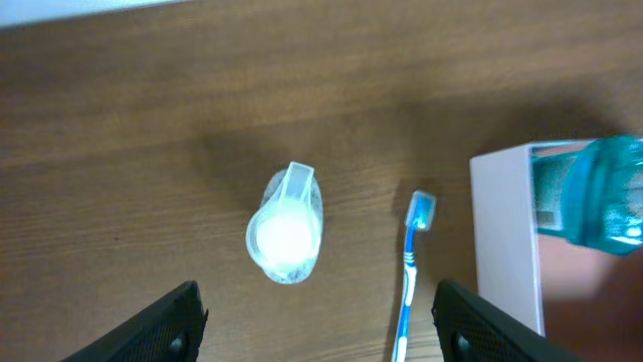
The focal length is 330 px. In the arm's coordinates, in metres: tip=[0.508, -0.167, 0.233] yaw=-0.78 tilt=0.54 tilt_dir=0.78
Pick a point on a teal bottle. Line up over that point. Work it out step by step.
Teal bottle: pixel (588, 180)
Going straight down, the gripper lands at: (318, 258)
Offset right in the image ~ 0.183 m
Offset up in the image ~ 0.048 m
Image right, in the arm's axes = (cos(yaw), sin(yaw)) = (cos(-0.78), sin(-0.78)) = (0.711, -0.703)
Image up, in the arm's axes = (-sin(yaw), cos(yaw)) = (0.703, 0.711)
Move = offset right * image right + offset up * image up = 0.183 * (0.711, -0.703) + 0.048 * (0.703, 0.711) = (0.164, -0.095) m
Target = tip + move = (0.508, -0.167) + (0.164, -0.095) = (0.672, -0.262) m
Length of the move = sqrt(0.164**2 + (-0.095)**2) = 0.190 m
Lined up already (within 0.02 m)? 0.190 >= 0.02, so no
